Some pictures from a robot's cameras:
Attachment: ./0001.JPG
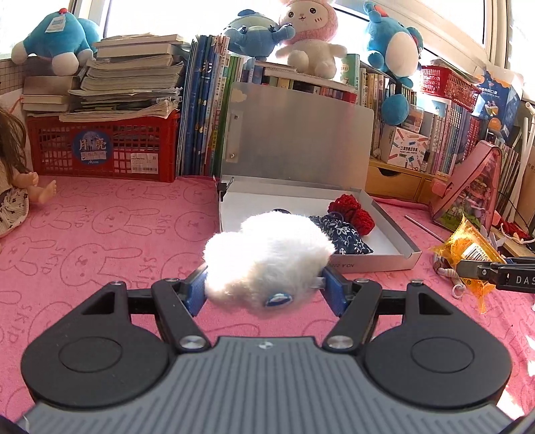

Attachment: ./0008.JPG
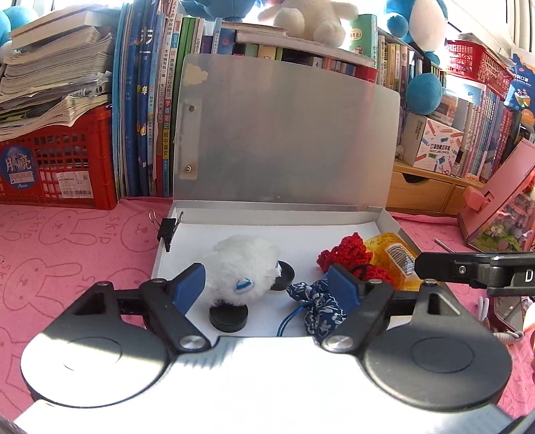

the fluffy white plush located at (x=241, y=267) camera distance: 19.2 centimeters.
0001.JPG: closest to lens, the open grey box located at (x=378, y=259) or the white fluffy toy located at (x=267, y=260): The white fluffy toy.
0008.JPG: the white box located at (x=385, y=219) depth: 34.2 centimeters.
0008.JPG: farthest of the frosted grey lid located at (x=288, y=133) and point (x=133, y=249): The frosted grey lid located at (x=288, y=133).
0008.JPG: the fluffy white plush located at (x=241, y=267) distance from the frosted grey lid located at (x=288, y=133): 19.4 centimeters.
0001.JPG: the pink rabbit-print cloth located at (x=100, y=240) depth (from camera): 27.9 centimeters.
